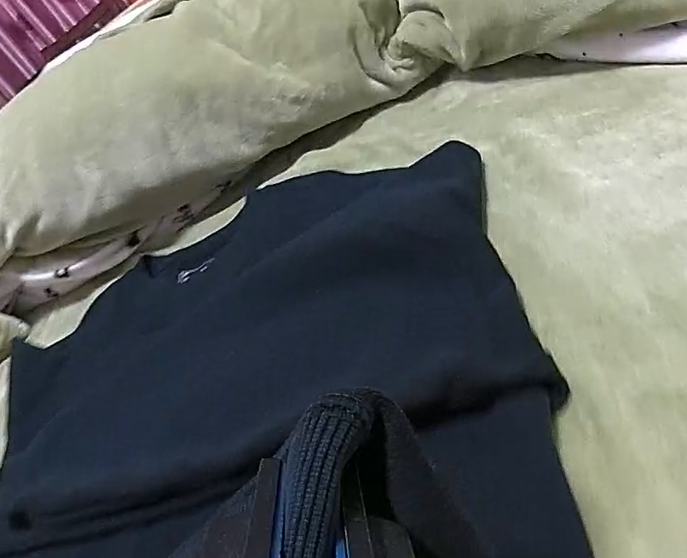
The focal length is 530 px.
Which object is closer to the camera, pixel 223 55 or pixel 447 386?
pixel 447 386

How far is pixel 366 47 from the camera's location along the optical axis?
20.44 inches

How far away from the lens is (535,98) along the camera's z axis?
44.0 cm

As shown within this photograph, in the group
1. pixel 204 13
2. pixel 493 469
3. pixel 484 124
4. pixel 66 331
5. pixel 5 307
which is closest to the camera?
pixel 493 469

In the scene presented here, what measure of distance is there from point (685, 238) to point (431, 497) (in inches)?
9.91

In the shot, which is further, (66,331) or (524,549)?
(66,331)

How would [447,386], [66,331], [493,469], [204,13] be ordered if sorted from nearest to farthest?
[493,469], [447,386], [204,13], [66,331]

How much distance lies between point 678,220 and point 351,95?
14.08 inches

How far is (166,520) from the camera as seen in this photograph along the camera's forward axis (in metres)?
0.302

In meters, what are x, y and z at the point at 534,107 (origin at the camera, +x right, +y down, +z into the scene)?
(0.169, -0.154, 0.428)

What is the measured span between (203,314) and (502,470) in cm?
30.3

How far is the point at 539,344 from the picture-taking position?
0.253 meters

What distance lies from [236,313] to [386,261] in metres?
0.139

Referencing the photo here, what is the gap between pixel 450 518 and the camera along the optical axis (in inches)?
3.81

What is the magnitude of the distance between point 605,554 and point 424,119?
41.9 cm

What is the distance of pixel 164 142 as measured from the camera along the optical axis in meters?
0.526

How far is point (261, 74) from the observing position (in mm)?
522

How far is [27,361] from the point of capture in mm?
494

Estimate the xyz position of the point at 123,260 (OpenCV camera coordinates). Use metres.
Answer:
(-0.277, -0.029, 0.625)

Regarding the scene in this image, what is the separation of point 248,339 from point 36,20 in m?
2.285

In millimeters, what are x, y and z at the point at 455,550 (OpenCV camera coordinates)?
(22, 52, 90)

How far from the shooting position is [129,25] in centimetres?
62.2

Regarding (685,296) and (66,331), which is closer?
(685,296)
